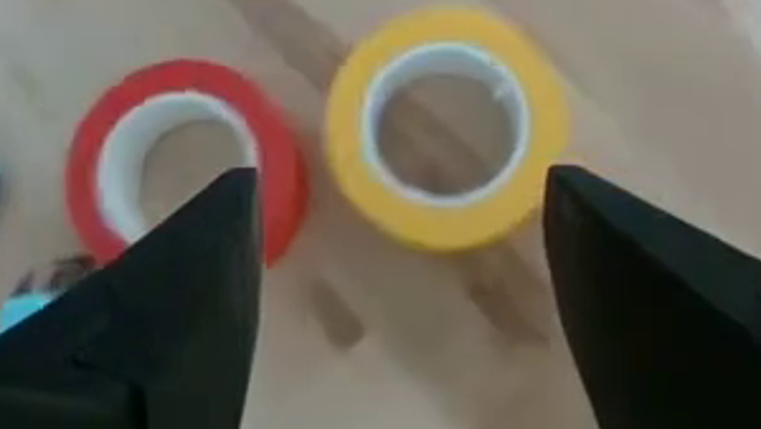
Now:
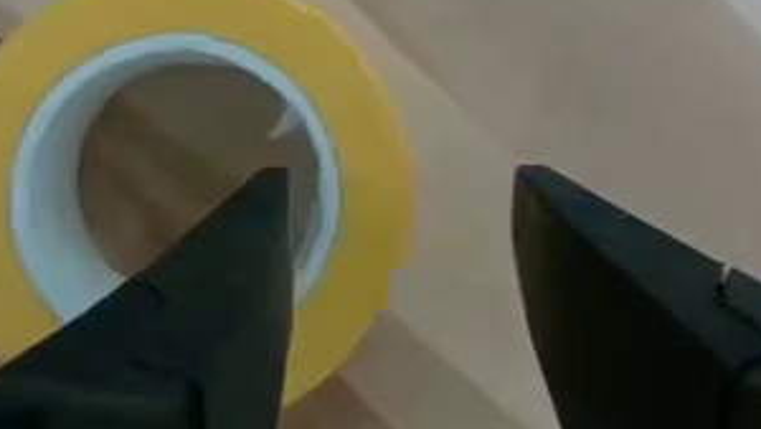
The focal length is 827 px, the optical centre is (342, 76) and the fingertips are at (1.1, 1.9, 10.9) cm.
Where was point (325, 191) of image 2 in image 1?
[523, 122]
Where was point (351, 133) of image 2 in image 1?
[537, 92]
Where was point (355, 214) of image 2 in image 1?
[537, 141]
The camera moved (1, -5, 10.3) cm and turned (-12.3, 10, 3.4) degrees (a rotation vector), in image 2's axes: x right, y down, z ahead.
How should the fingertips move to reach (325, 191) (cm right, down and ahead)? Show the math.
In image 1: (523, 122)
Lens distortion: small
With the camera's turn undone = (523, 122) rotated by (12.3, -10, -3.4) degrees = (374, -63)
Shift in y = -63 - 191 = -254 px
Pixels from centre = -63 - 76 = -139 px
Depth = (focal length * move down - pixels from centre * move ahead) / shift = (827 * (-5) - (-139) * 10.3) / (-254) = (-4135 - (-1431.7)) / (-254) = -2703.3 / (-254) = 10.6 cm
Right of the camera = (x - centre x) * depth / focal length = (325 - 342) * 10.6 / 827 = -0.2 cm
Down from the camera = (y - centre y) * depth / focal length = (191 - 76) * 10.6 / 827 = 1.5 cm
From the fingertips = (right, down, depth) - fingertips = (-0.2, 1.5, 10.6) - (1.1, 1.9, 10.9) = (-1.3, -0.4, -0.3) cm
Between the fingers? yes
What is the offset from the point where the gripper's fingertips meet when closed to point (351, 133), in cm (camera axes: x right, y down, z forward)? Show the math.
In image 1: (537, 92)
Lens distortion: small
With the camera's turn undone = (537, 92) rotated by (12.3, -10, -3.4) degrees = (386, -93)
Shift in y = -93 - 133 = -226 px
Pixels from centre = -93 - 76 = -169 px
Depth = (focal length * move down - pixels from centre * move ahead) / shift = (827 * (-5) - (-169) * 10.3) / (-226) = (-4135 - (-1740.7)) / (-226) = -2394.3 / (-226) = 10.6 cm
Right of the camera = (x - centre x) * depth / focal length = (351 - 342) * 10.6 / 827 = 0.1 cm
Down from the camera = (y - centre y) * depth / focal length = (133 - 76) * 10.6 / 827 = 0.7 cm
From the fingertips = (right, down, depth) - fingertips = (0.1, 0.7, 10.6) - (1.1, 1.9, 10.9) = (-1.0, -1.2, -0.3) cm
Between the fingers? maybe
